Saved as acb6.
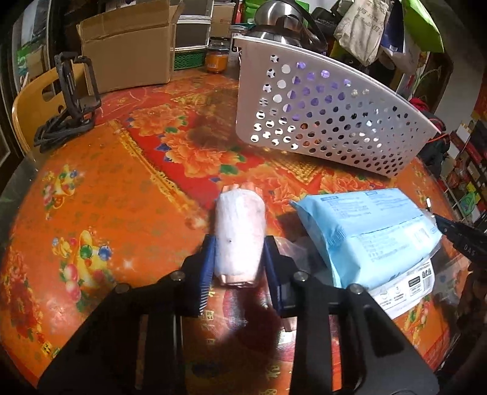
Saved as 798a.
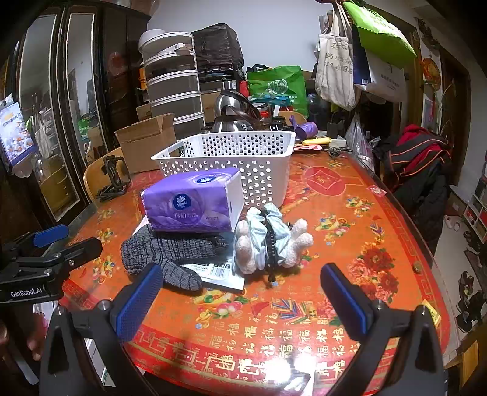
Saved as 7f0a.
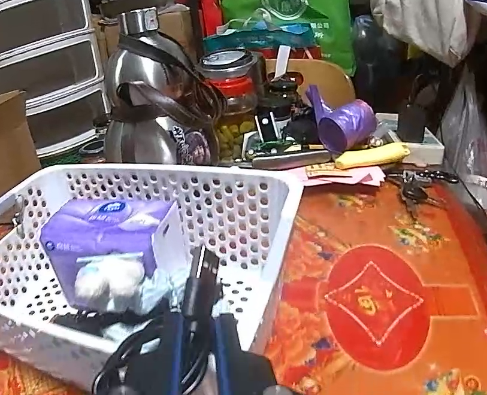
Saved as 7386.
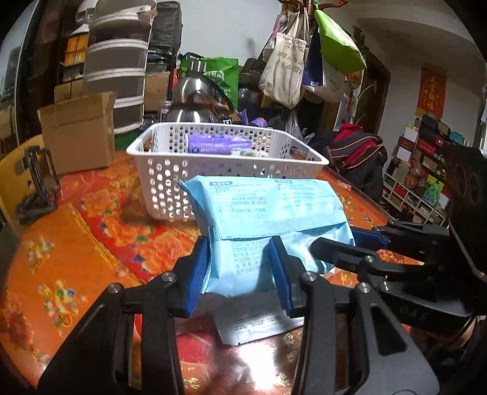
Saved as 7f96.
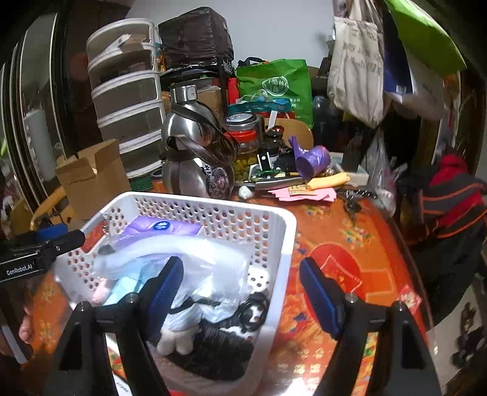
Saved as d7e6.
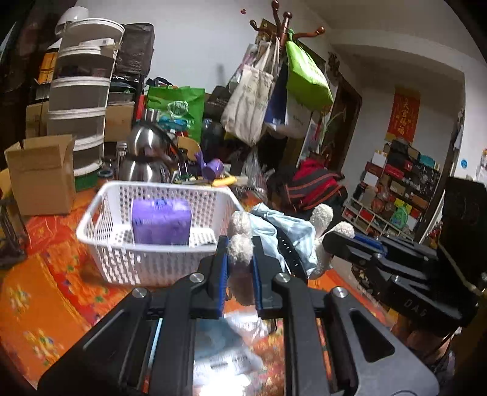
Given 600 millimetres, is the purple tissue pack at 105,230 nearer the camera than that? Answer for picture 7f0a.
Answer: Yes
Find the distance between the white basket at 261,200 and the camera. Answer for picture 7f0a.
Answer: The white basket at 261,200 sits about 340 millimetres away.
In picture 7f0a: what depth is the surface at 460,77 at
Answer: Close to 691 millimetres.
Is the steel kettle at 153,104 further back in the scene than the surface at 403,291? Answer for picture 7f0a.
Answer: Yes
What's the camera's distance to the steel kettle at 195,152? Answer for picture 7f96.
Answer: Maybe 302 millimetres.
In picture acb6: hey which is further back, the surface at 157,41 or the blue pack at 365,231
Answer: The surface at 157,41, by depth.
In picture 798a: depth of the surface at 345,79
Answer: 609 millimetres, roughly.
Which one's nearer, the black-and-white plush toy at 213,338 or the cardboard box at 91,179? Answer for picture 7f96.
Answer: The black-and-white plush toy is closer to the camera.
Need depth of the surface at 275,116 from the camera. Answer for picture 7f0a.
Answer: It's roughly 629 millimetres from the lens.
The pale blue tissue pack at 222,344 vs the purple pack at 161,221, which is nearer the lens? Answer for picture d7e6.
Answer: I'd say the pale blue tissue pack.
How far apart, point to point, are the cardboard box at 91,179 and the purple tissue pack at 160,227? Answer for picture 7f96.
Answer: Close to 314 millimetres.
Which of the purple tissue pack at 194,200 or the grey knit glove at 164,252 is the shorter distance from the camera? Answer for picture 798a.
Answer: the purple tissue pack
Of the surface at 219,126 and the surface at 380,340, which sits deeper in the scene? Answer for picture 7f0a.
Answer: The farther one is the surface at 219,126.
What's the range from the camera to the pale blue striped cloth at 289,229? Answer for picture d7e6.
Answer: The camera is 154 millimetres from the pale blue striped cloth at 289,229.
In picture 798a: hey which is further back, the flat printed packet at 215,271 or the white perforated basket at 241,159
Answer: The white perforated basket lies farther out.
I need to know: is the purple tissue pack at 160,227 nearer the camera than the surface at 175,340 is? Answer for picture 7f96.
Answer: No
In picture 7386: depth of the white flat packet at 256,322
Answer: Roughly 155 millimetres.
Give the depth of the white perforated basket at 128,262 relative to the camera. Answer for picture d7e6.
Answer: I'd estimate 231 millimetres.
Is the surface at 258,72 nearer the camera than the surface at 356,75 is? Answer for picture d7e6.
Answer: Yes
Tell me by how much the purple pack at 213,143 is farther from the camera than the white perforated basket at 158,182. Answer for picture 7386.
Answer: Estimated 90 millimetres.
